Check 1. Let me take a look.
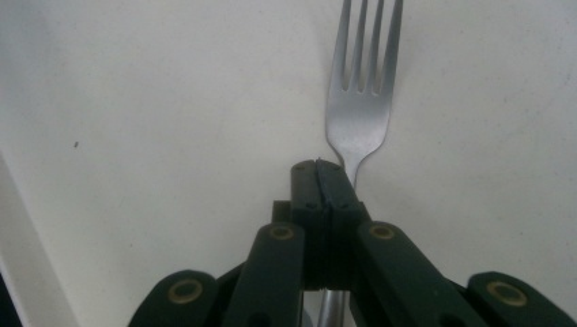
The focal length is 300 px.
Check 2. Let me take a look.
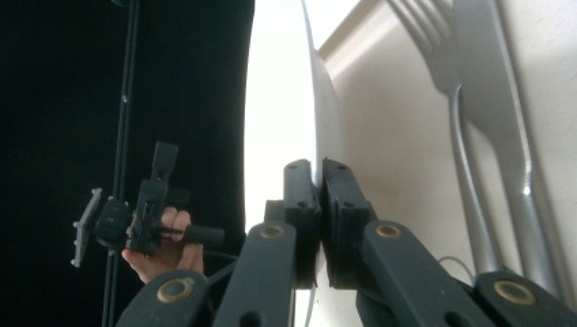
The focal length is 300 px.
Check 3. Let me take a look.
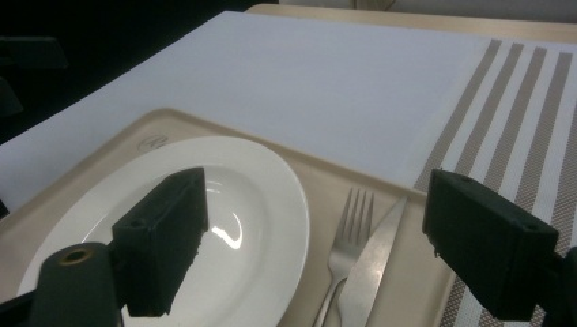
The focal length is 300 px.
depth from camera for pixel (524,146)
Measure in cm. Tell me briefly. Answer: Depth: 24.9 cm.
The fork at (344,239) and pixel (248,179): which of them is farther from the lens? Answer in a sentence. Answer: The more distant is pixel (248,179).
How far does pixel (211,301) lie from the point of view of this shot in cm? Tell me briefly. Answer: Depth: 20.9 cm.
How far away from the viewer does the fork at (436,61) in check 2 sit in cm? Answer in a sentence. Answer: The depth is 15.7 cm.
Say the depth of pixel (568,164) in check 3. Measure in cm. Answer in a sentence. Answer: It's roughly 23.1 cm from the lens.
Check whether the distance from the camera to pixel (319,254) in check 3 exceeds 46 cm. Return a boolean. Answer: False
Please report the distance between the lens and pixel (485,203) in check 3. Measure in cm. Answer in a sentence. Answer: It's 7.3 cm away.
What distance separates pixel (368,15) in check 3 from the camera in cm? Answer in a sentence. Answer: Pixel (368,15) in check 3 sits about 48.0 cm away.
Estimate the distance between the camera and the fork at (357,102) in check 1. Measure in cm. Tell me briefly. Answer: Somewhere near 11.6 cm.
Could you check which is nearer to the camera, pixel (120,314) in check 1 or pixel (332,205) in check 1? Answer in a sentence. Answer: I'd say pixel (332,205) in check 1.
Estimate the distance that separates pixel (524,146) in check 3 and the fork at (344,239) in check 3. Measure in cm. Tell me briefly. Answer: 17.6 cm or so.
